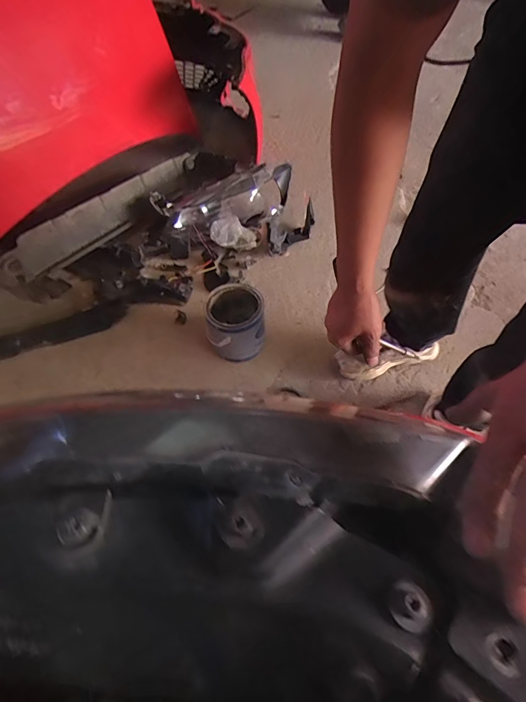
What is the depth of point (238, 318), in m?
1.007
